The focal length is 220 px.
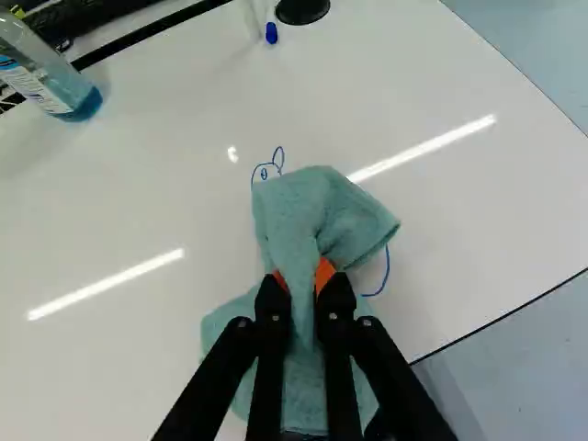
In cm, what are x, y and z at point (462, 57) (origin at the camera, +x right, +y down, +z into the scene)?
(21.8, -23.3, 29.2)

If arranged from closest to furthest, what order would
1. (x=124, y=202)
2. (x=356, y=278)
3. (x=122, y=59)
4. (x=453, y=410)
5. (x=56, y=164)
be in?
(x=356, y=278)
(x=124, y=202)
(x=56, y=164)
(x=122, y=59)
(x=453, y=410)

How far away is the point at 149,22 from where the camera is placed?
0.385 metres

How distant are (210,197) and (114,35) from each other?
409mm

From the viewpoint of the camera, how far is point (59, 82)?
28.0 centimetres

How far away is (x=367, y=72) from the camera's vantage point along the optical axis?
0.301 meters

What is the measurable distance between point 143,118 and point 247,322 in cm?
35.3

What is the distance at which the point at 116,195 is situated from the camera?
0.284 m

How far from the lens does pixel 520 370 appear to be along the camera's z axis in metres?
0.795

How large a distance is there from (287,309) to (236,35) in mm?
436

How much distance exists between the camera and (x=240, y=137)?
11.44 inches

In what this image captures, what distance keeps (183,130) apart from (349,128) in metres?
0.227

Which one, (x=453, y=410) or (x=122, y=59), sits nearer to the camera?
(x=122, y=59)

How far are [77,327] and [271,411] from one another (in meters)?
0.286

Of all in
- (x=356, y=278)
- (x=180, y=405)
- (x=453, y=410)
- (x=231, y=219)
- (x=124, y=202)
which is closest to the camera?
(x=180, y=405)

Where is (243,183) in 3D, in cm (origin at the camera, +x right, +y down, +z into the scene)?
(-7.3, -5.6, 27.0)

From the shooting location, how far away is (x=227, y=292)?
232mm

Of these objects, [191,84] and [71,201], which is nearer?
[71,201]

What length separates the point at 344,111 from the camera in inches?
11.23

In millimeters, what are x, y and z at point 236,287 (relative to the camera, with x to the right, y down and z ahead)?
(-70, 62, 233)

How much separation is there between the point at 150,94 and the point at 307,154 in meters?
0.273

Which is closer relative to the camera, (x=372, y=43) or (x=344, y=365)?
(x=344, y=365)

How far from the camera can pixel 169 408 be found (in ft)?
0.672
